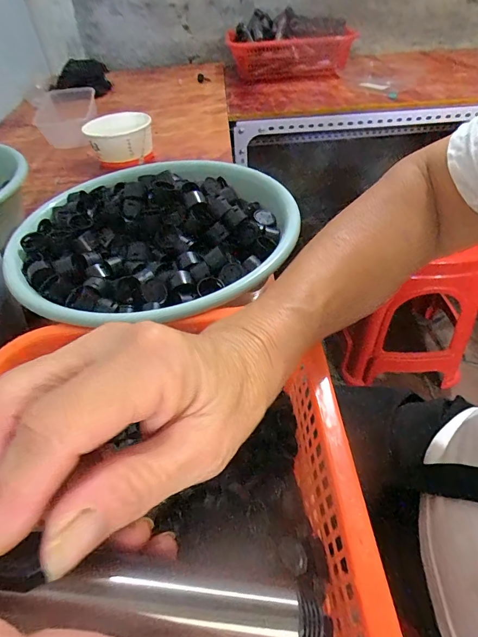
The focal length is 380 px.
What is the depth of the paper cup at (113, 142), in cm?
76.0
